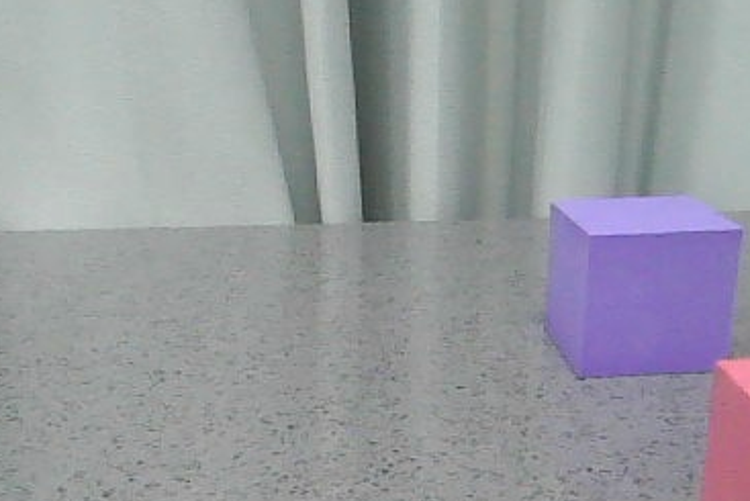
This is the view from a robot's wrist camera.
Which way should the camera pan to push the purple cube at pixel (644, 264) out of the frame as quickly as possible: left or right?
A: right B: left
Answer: B
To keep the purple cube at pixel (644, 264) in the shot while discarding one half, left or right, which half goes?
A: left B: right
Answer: A
